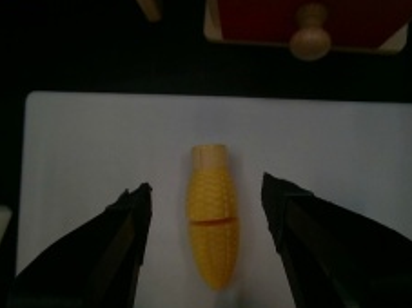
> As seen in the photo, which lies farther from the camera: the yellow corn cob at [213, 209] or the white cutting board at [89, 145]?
the white cutting board
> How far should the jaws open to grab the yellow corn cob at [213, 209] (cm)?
roughly 3.4 centimetres
